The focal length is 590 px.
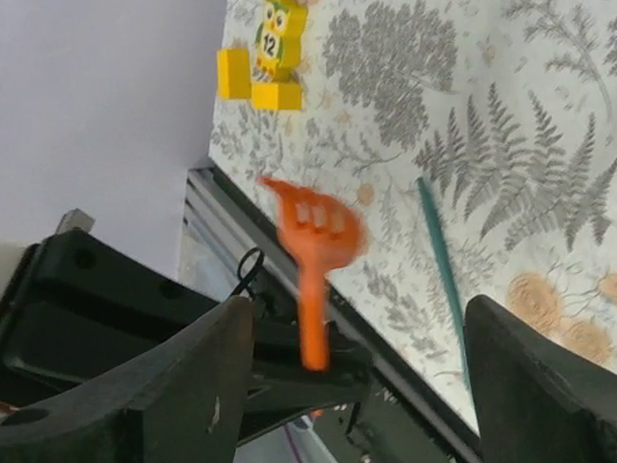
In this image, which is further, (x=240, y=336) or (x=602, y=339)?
(x=602, y=339)

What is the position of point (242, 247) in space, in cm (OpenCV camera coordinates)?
(-7.3, 1.8, 68.0)

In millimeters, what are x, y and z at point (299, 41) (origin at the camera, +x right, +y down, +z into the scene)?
(-7, -172, 532)

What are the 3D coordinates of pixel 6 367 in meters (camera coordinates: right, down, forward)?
(-0.097, 0.044, 0.196)

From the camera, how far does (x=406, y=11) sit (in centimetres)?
41.6

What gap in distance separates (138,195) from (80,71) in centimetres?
17.4

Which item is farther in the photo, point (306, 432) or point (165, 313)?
point (306, 432)

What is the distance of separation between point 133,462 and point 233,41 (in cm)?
61.5

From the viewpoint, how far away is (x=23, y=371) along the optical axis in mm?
194

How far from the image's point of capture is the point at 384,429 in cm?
49.4

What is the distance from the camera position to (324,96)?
51.2cm

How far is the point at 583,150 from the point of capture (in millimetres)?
313

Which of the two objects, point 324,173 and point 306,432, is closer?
point 324,173

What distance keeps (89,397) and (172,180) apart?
715 millimetres

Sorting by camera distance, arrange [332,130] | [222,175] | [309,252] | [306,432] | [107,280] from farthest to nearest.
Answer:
1. [222,175]
2. [306,432]
3. [332,130]
4. [107,280]
5. [309,252]

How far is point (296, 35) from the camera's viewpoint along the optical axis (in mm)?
529

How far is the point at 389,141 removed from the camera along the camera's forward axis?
44.8 centimetres

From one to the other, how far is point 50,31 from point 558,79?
515 mm

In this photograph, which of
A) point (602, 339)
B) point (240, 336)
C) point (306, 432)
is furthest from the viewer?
point (306, 432)

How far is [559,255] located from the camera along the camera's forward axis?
0.334 metres

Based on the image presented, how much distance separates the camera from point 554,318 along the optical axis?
0.342m

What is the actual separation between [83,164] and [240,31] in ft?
0.810

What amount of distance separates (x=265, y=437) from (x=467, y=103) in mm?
476
